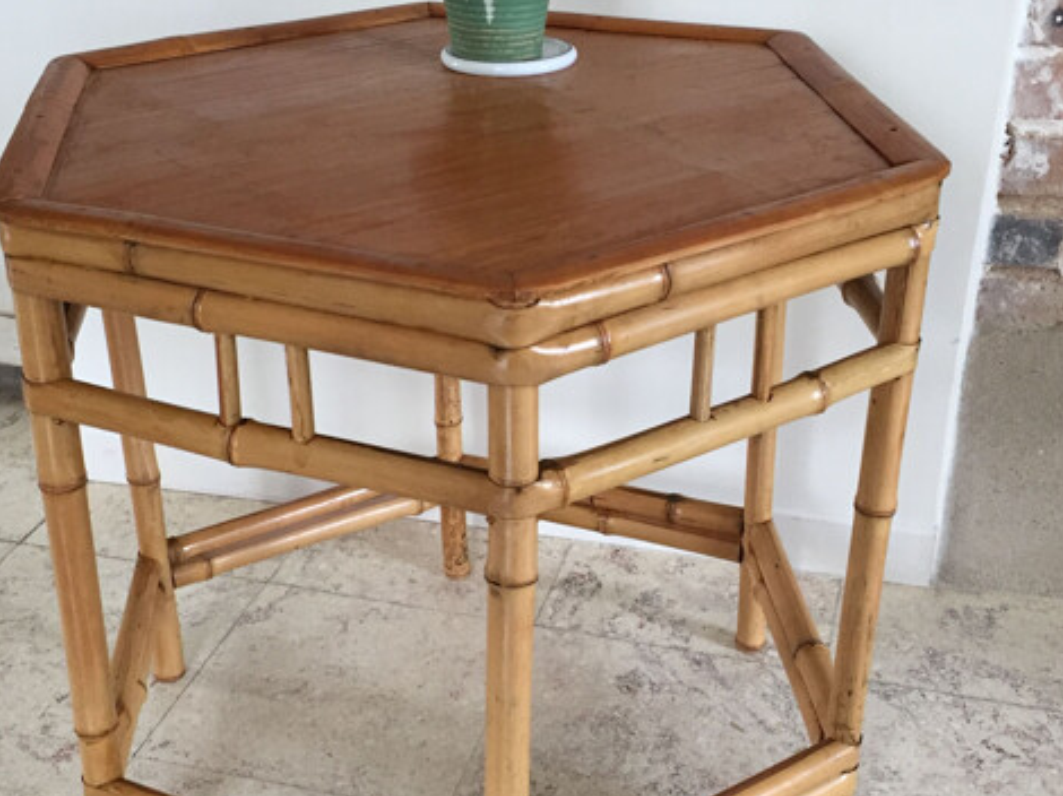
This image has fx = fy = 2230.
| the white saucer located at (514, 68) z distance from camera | 1.6 m |
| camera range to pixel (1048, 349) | 1.8 m |
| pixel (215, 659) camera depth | 1.8 m |
